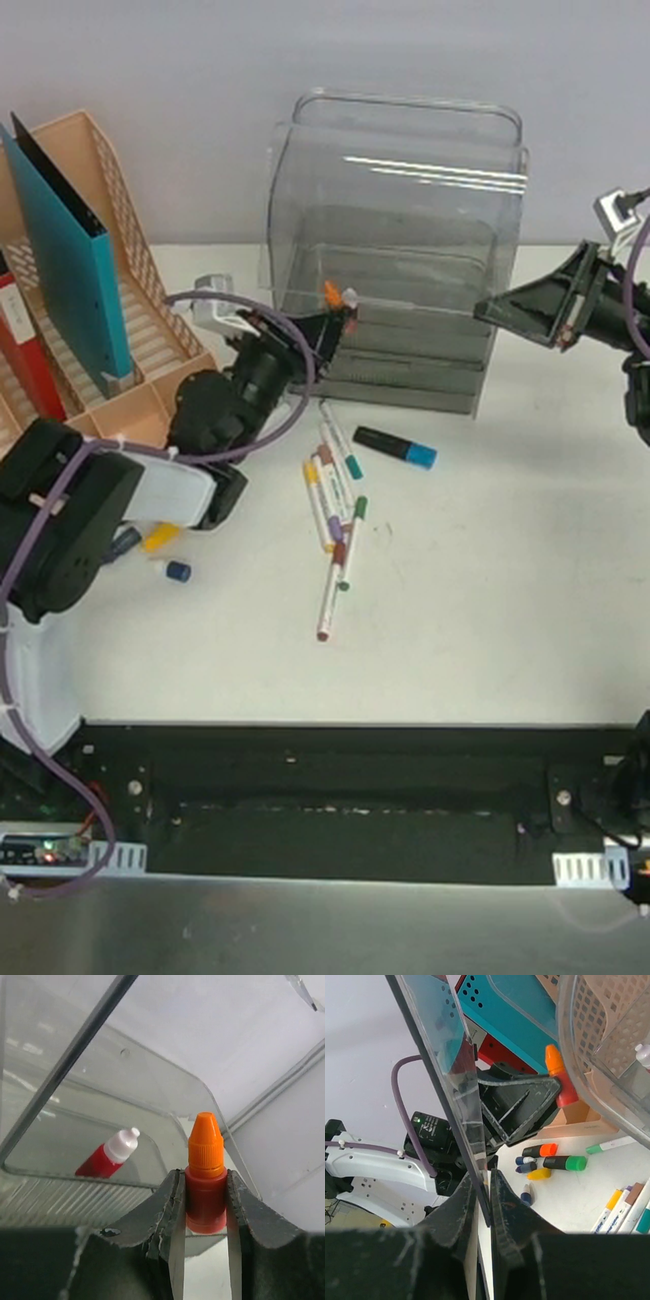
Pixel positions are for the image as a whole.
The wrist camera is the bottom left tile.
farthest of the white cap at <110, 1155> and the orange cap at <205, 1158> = white cap
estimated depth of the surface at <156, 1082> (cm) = 35.9
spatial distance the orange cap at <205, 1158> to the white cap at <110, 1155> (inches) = 3.8
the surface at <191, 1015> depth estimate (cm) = 47.0
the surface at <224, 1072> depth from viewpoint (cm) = 62.8
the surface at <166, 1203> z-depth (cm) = 9.8
